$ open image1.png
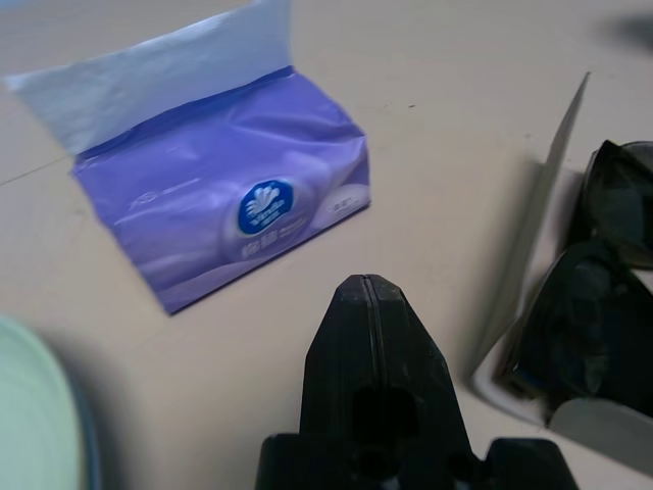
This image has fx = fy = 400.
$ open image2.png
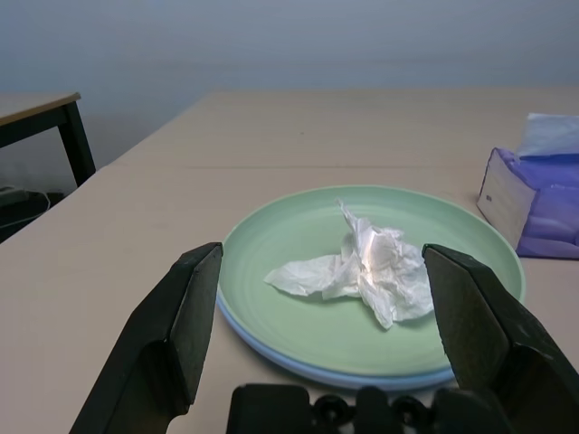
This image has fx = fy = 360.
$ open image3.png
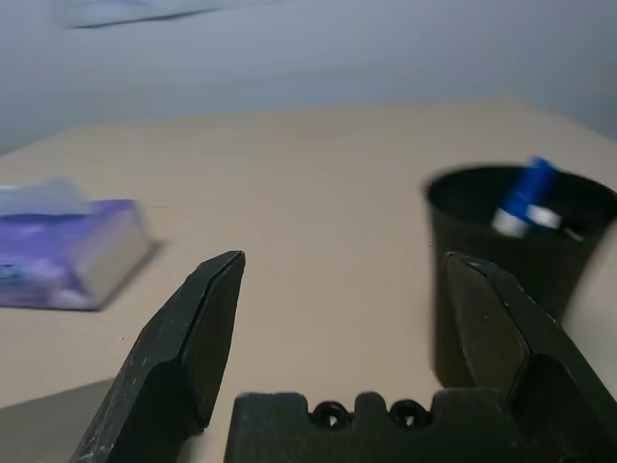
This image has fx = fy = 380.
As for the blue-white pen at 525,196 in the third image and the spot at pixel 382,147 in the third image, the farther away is the spot at pixel 382,147 in the third image.
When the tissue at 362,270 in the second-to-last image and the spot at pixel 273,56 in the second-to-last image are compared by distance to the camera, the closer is the tissue at 362,270 in the second-to-last image.
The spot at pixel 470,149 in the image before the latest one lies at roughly 489 mm from the camera.
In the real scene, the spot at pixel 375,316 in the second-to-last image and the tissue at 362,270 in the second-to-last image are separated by 27 mm, point to point.
